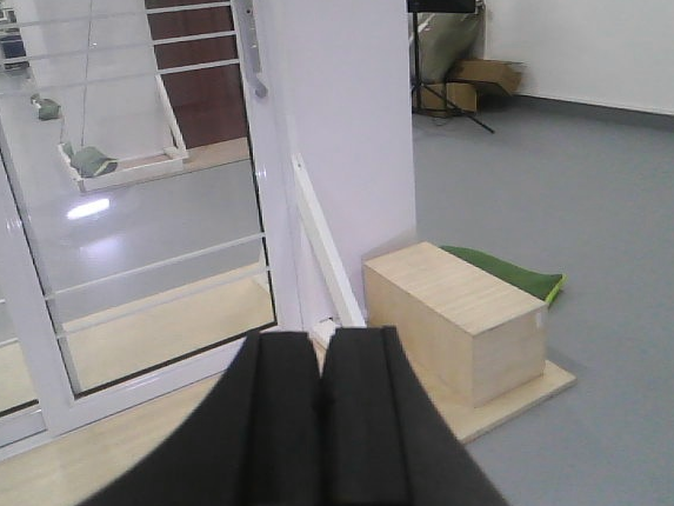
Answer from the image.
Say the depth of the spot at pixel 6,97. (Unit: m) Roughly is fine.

1.22 meters

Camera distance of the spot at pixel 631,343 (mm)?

1657 millimeters

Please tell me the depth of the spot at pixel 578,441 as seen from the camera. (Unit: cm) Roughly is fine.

135 centimeters

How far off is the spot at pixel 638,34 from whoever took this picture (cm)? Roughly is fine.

333 centimeters

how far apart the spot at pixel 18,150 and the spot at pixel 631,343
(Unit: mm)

1636 millimeters

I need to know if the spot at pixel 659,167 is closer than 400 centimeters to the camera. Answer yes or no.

Yes

